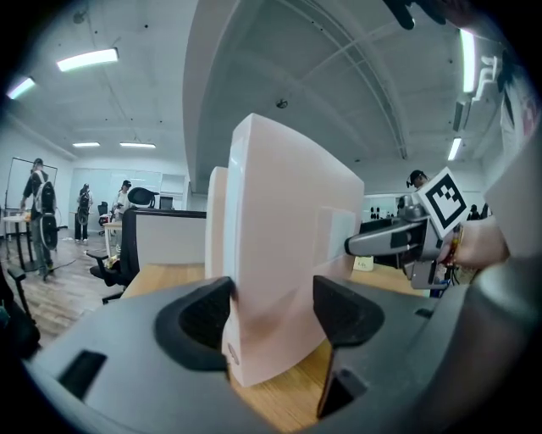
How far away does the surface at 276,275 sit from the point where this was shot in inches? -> 3.3 inches
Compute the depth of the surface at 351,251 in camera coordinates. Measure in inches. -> 5.5 inches
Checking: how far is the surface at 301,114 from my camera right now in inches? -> 100.9 inches
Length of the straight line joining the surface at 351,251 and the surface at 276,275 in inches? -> 4.3 inches
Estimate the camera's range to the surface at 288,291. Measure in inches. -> 3.6 inches
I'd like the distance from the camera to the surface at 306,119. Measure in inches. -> 107.3 inches
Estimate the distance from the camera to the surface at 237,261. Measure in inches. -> 2.7 inches
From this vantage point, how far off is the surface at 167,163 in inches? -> 141.4 inches
